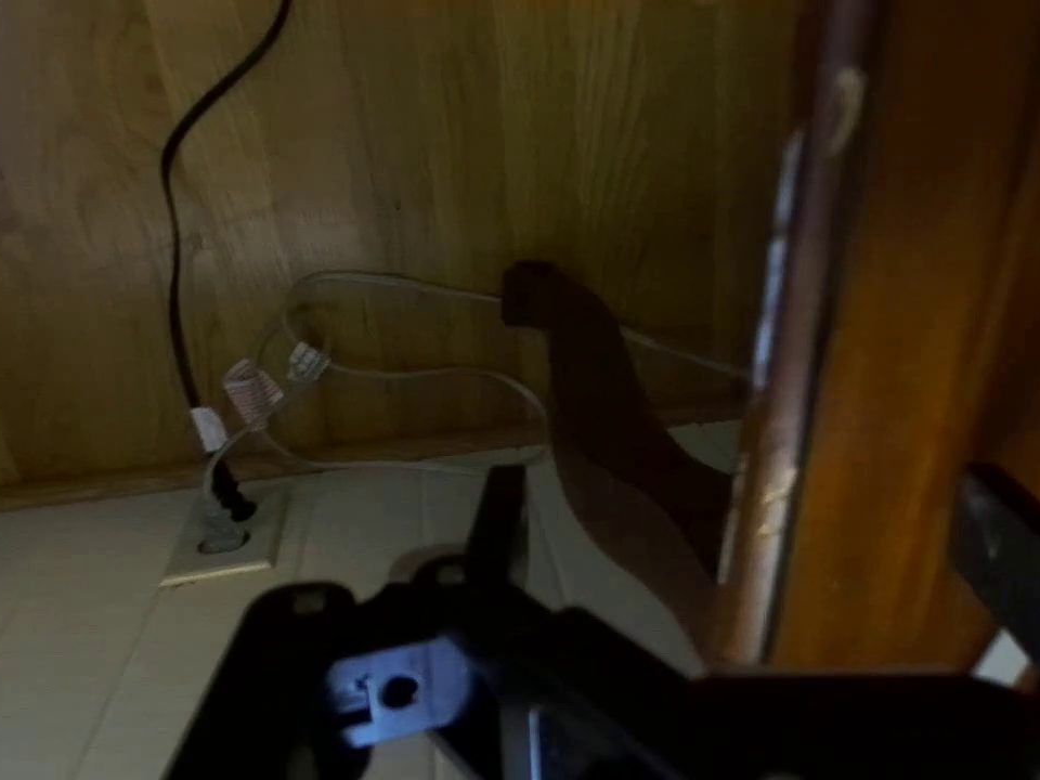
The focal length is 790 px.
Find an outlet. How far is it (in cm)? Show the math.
Position in the image: (223, 548)
Edges: (219, 507), (229, 574)
Size in pixels = √((229 - 219)² + (574 - 507)²) = 68 px
True size ≈ 4.7 cm
Depth = focal length · true size / size in pixels = 790 · 4.7 / 68 = 54.6 cm
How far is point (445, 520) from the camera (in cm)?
56.4
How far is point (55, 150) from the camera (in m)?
0.52
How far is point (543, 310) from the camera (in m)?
0.57
